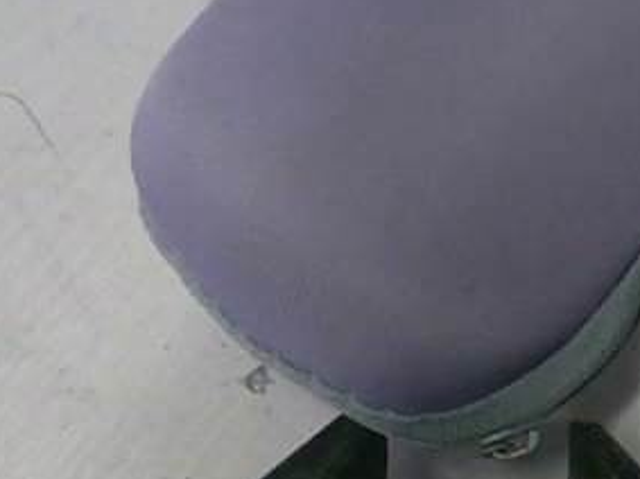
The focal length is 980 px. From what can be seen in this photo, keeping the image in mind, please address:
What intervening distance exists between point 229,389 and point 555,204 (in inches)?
2.85

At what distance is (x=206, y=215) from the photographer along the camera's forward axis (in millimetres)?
130

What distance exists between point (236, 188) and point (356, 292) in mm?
21

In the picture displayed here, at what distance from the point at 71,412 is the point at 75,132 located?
5.3 cm

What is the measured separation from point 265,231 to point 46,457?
71mm

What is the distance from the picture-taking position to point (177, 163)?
13.4 centimetres

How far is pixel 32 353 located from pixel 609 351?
101 mm

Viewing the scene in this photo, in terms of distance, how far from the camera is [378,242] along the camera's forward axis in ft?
0.40

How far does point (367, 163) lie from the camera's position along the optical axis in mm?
126

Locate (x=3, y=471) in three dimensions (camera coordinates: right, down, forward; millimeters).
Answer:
(-52, 39, 173)

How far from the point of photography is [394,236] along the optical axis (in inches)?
4.79

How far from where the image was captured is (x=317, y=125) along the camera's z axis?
12.9cm

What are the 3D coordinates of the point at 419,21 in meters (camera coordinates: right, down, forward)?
(0.014, -0.028, 0.131)

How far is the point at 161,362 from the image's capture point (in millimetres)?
173

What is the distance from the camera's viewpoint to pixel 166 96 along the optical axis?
0.14 metres

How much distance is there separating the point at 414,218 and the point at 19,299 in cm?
9.0

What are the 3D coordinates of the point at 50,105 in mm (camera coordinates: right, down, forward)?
(-49, -24, 197)

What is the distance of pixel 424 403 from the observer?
4.60 inches
